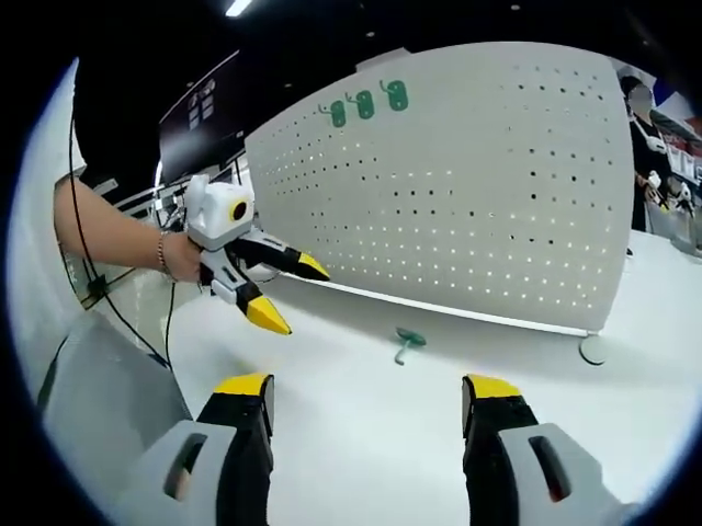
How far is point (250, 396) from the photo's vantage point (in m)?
0.08

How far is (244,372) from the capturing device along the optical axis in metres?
0.27

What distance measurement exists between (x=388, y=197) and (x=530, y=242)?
0.654 ft

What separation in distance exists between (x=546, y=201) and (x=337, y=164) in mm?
302

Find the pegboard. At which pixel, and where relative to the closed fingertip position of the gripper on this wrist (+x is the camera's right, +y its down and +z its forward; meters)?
[494,197], offset (0.140, -0.139, 0.103)

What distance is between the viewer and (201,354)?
0.31 metres

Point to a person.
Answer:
(642, 121)

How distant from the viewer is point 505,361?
0.23 m

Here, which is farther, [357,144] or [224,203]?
[357,144]

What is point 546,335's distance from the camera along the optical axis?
236 millimetres

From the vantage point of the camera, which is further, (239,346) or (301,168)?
(301,168)

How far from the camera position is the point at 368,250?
380mm

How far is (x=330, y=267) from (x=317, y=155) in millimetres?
216

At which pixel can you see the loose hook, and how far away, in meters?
(409, 343), 0.291 meters

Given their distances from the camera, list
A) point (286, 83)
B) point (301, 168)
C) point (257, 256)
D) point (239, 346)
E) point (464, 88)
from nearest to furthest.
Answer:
point (464, 88) < point (257, 256) < point (239, 346) < point (301, 168) < point (286, 83)

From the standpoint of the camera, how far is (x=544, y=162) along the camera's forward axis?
0.17m

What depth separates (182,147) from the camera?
0.63 meters

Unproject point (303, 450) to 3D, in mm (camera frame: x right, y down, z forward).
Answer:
(-58, 173, 166)

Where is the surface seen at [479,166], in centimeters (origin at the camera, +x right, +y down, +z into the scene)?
(13.3, -12.0, 22.4)

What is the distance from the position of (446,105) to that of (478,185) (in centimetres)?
10.5
